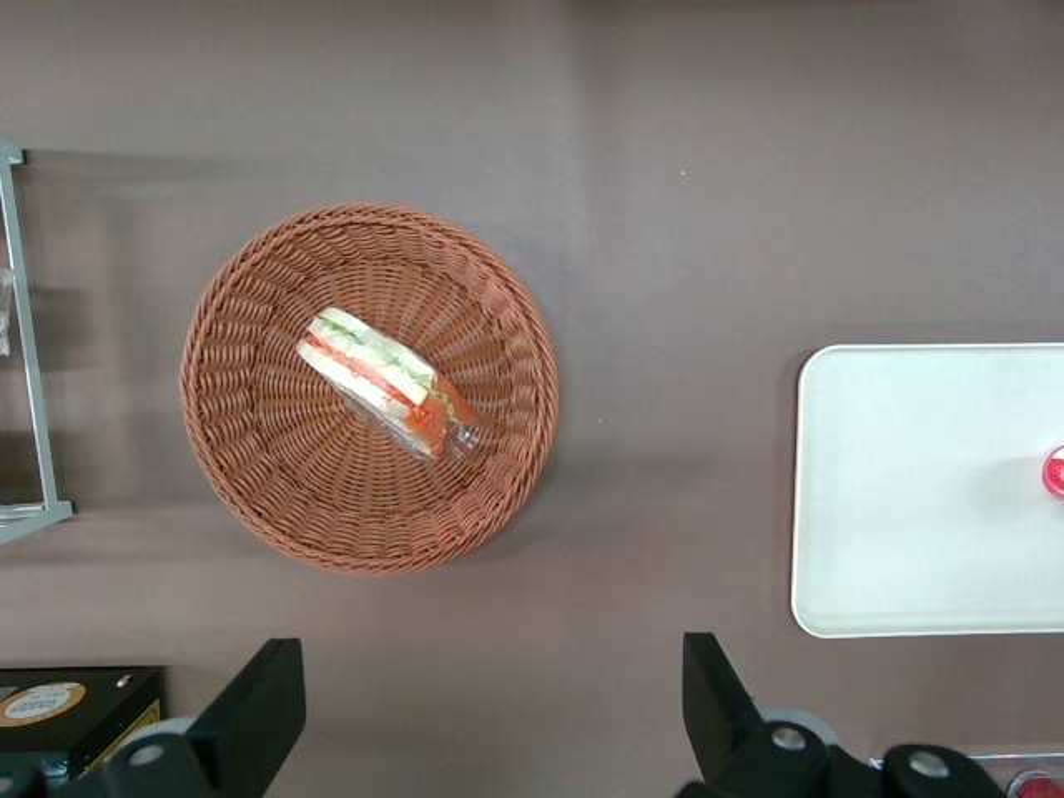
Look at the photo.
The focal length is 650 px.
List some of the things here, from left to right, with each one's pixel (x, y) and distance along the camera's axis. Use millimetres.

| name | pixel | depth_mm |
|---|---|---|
| light blue metal rack | [17, 521] | 524 |
| black box | [60, 722] | 494 |
| brown wicker basket | [280, 448] | 551 |
| wrapped sandwich | [379, 376] | 452 |
| white tray | [923, 506] | 577 |

